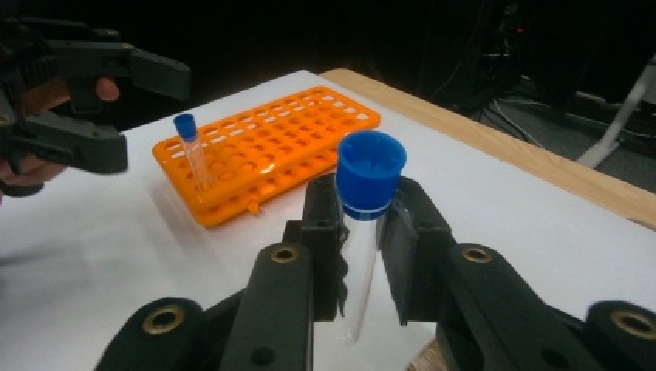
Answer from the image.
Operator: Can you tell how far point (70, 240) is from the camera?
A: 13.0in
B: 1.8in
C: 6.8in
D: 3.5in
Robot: A
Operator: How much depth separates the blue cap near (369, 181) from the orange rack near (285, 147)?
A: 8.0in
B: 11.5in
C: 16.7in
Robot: B
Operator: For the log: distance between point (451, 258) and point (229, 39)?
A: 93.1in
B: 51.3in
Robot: B
